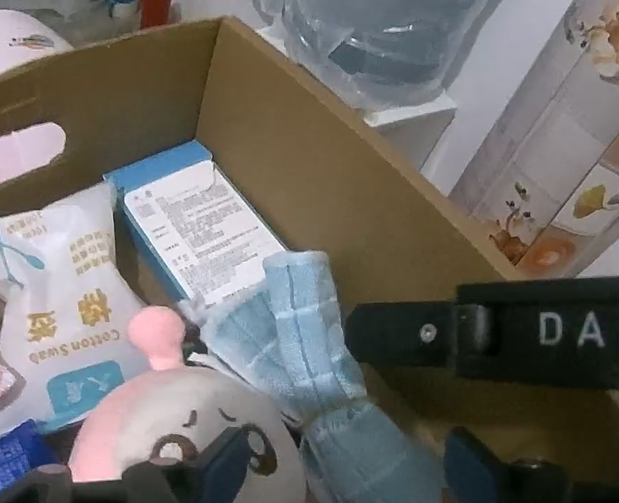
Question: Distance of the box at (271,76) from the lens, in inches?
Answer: 11.0 inches from the camera.

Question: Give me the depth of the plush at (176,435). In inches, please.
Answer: The camera is 6.6 inches from the plush at (176,435).

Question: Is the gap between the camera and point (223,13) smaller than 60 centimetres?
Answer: no

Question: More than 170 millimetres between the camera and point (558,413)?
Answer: yes

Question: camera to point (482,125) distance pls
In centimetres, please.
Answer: Roughly 79.8 centimetres from the viewpoint.

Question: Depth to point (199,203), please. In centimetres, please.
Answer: Maybe 31.3 centimetres.

